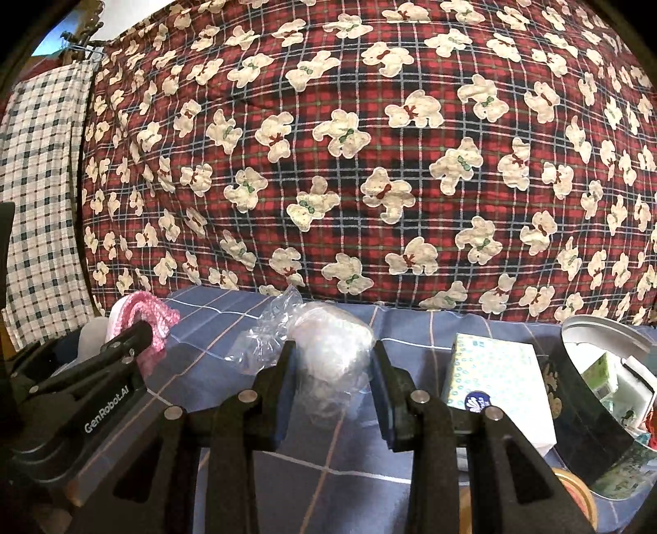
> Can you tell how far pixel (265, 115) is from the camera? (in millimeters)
300 mm
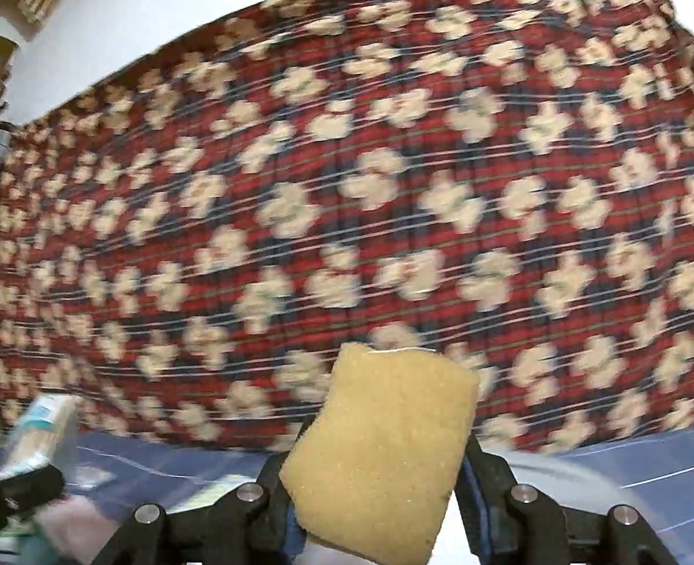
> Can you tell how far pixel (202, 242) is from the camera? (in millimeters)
453 mm
